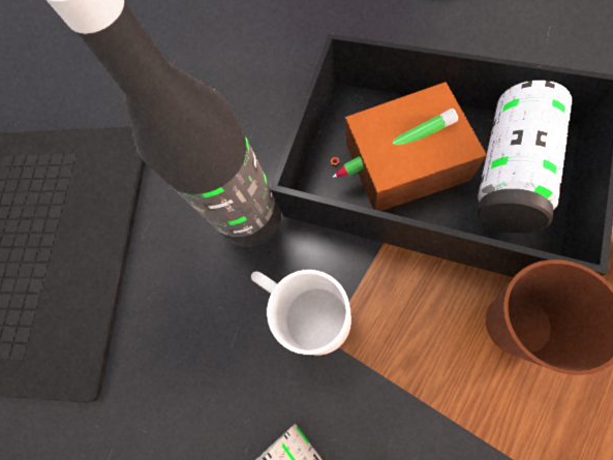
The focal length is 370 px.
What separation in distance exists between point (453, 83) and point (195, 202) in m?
0.319

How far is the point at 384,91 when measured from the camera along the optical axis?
477 millimetres

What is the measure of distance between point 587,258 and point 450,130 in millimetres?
171

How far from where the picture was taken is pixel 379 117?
400 millimetres

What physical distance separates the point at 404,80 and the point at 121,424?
499 millimetres

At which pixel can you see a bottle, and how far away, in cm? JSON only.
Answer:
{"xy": [175, 118], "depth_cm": 23.3}

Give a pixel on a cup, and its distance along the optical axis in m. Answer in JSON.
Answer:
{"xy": [560, 318], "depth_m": 0.351}

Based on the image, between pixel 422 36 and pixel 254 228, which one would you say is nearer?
pixel 254 228

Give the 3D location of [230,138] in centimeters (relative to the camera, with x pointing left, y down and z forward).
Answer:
(5.5, -6.6, 26.7)

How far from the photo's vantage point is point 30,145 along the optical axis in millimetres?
512

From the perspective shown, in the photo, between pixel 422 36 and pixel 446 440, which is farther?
pixel 422 36

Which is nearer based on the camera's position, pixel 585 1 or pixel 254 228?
pixel 254 228

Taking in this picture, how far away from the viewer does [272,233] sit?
43.0cm

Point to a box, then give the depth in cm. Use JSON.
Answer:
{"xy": [416, 159], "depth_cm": 37.8}

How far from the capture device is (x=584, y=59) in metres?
0.460

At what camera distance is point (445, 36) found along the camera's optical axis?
49.7 cm

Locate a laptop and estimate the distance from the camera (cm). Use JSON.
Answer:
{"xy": [48, 257], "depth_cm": 45.0}

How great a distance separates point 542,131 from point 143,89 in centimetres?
33.2

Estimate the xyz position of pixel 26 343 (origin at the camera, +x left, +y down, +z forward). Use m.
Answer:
(0.320, 0.130, 0.418)

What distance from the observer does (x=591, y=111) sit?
1.330ft

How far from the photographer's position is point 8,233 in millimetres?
470
